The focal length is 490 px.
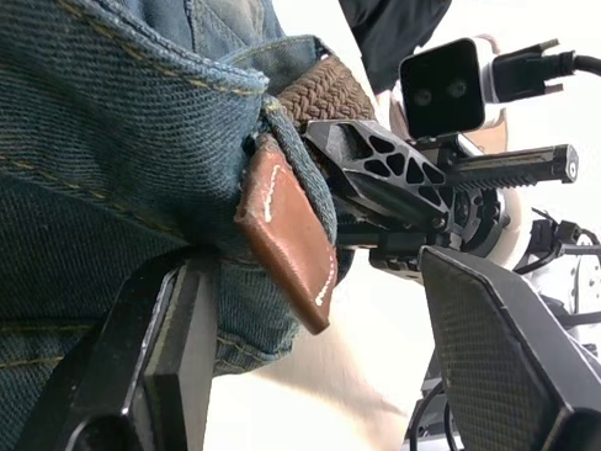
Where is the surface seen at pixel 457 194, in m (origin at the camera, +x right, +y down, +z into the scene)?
(0.059, -0.012, 0.186)

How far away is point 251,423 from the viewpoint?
179 mm

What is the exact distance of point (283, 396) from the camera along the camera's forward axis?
20.5 cm

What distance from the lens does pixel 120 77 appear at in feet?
0.217

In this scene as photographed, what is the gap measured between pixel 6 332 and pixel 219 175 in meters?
0.048

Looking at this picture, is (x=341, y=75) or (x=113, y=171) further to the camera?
(x=341, y=75)

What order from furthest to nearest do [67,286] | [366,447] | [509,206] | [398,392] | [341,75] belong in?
1. [398,392]
2. [366,447]
3. [509,206]
4. [341,75]
5. [67,286]

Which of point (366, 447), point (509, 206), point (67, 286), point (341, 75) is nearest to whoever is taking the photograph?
point (67, 286)

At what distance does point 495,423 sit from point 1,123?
0.280 ft

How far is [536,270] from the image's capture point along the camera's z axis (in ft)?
0.768

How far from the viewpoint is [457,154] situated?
0.629ft

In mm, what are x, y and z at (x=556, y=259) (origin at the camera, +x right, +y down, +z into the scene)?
(123, 17, 236)

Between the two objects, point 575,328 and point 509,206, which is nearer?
point 509,206

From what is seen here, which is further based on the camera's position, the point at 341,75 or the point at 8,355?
the point at 341,75

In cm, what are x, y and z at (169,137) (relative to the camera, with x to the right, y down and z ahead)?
(-2.0, -1.3, 7.4)

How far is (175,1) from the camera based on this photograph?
206mm

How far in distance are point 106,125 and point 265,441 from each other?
14.8cm

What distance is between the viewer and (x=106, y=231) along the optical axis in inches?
3.62

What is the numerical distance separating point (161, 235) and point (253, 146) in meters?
0.026

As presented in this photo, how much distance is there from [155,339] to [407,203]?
0.395 feet

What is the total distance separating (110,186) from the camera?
0.086 m

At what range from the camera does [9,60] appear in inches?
2.65
